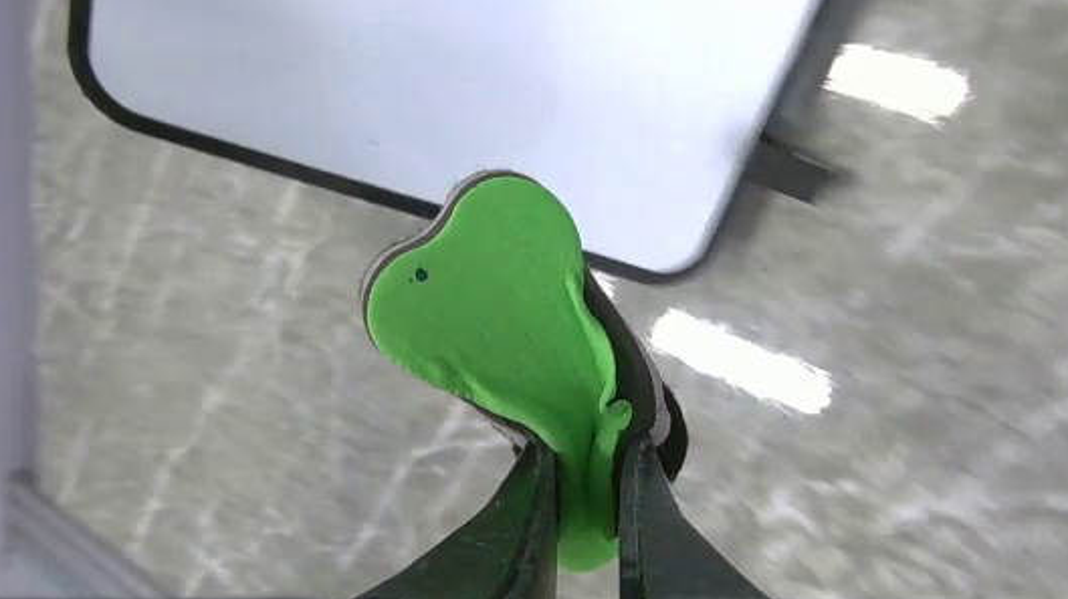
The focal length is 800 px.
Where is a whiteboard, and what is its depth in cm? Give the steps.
Position in the image: (594, 37)
Endpoints: (89, 77), (784, 77)
Span in the image = 784 - 89 = 695 px
Actual span ~ 21.3 cm
Depth = focal length * actual span / span in the image = 800 * 21.3 / 695 = 24.5 cm
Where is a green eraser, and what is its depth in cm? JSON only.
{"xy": [473, 305], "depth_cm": 12.9}
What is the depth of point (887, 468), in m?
0.304
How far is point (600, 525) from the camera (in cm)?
10.0
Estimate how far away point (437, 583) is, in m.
0.081
